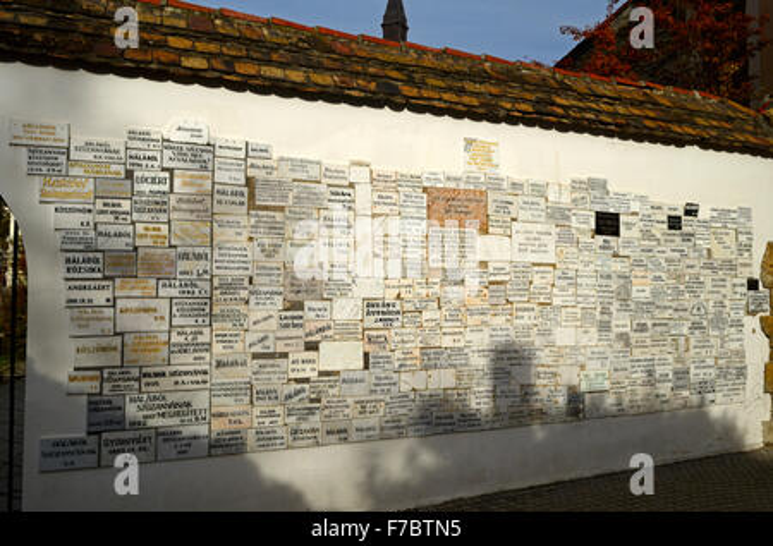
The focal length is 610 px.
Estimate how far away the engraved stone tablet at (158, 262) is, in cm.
403.5
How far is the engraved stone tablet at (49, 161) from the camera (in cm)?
379.9
